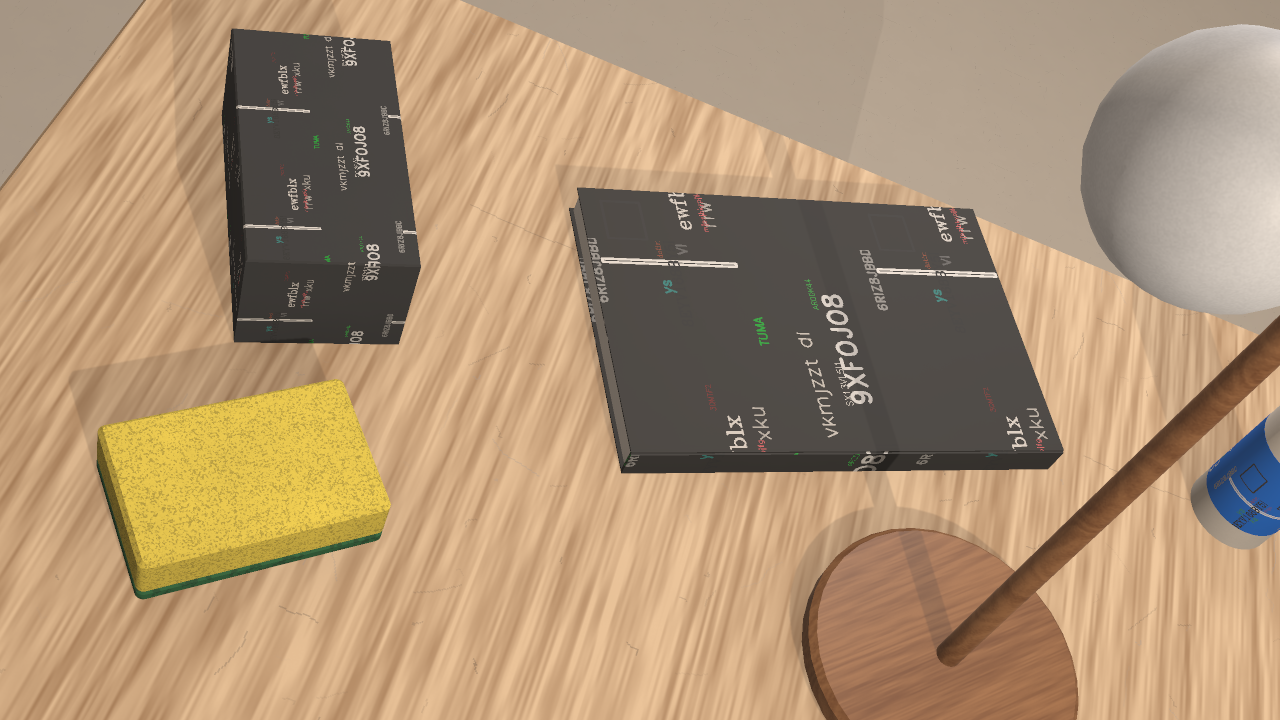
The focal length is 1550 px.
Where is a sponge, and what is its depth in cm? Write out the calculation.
Location: (239, 486)
Edge pixels: (111, 515), (369, 450)
Span in the image = √((369 - 111)² + (515 - 450)²) = 266 px
Actual span ≈ 10.6 cm
Distance = focal length × actual span / span in the image = 1550 × 10.6 / 266 = 61.8 cm
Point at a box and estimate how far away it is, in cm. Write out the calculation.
Location: (316, 191)
Edge pixels: (312, 35), (329, 343)
Span in the image = √((329 - 312)² + (343 - 35)²) = 308 px
Actual span ≈ 15.0 cm
Distance = focal length × actual span / span in the image = 1550 × 15.0 / 308 = 75.5 cm
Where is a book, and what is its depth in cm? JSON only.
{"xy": [804, 337], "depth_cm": 78.3}
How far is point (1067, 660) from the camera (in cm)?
72.0
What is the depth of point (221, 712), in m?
0.606
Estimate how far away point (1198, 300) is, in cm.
35.4
